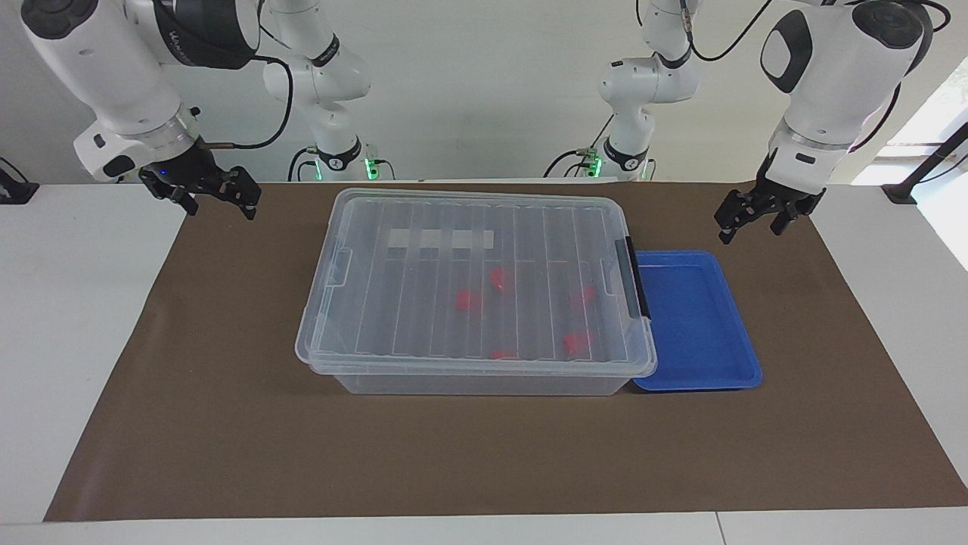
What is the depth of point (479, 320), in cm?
78.9
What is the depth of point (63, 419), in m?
0.862
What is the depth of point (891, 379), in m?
0.948
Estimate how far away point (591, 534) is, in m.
0.772
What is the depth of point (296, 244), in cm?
111.2
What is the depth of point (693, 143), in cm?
194.2
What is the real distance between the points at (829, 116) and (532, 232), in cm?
50.0
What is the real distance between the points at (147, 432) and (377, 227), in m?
0.562
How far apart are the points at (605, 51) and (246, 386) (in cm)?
150.7
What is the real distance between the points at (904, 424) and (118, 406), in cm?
150.2
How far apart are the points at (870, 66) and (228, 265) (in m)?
1.178
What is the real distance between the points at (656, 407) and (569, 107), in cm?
126.1
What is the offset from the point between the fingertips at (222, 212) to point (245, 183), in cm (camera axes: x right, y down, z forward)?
7.0, -3.2, -6.7
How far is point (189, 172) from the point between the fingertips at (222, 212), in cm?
13.9
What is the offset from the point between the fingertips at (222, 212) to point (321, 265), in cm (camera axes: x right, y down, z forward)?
11.3, 8.1, 12.1
